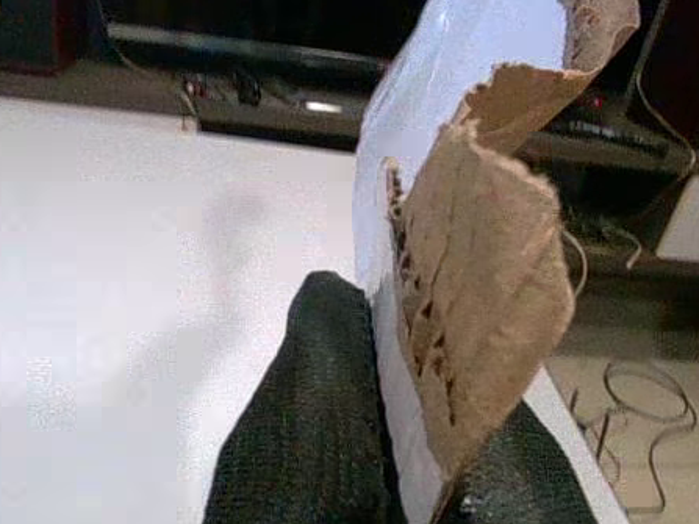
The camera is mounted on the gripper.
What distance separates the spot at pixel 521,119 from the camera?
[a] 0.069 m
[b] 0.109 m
[a] 0.069 m
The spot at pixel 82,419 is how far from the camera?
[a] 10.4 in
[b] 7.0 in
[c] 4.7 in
[a] 10.4 in
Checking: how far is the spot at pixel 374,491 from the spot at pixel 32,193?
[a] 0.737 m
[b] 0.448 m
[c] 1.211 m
[b] 0.448 m
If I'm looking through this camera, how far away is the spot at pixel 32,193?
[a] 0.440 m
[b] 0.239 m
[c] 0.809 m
[a] 0.440 m
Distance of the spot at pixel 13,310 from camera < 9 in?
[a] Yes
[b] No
[b] No
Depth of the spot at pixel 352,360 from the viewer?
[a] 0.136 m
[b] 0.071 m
[b] 0.071 m
